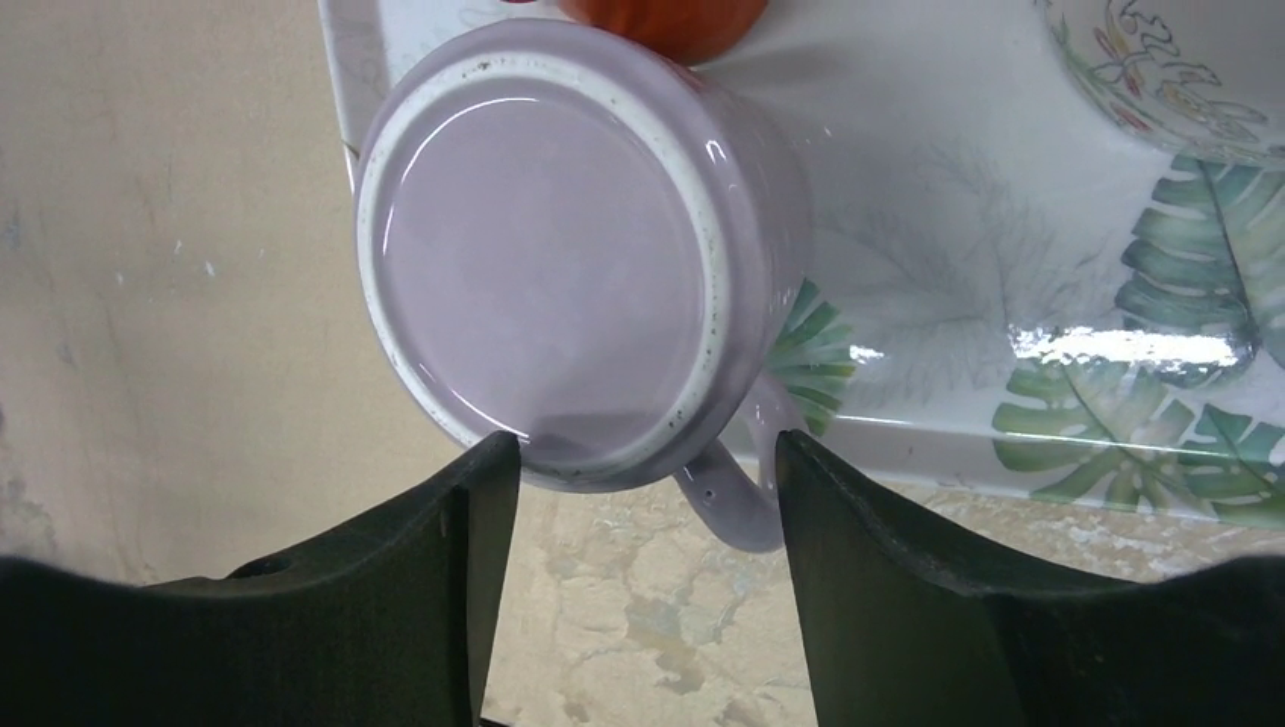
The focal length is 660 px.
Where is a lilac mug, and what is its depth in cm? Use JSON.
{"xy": [587, 211], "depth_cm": 12.9}
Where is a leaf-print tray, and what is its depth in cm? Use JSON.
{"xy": [1028, 352], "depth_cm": 18.4}
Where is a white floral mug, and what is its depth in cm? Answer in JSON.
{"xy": [1175, 61], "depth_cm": 10.1}
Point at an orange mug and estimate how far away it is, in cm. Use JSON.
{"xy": [688, 29], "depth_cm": 16.9}
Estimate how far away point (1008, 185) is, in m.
0.173
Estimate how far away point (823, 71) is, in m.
0.181
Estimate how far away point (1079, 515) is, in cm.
19.9
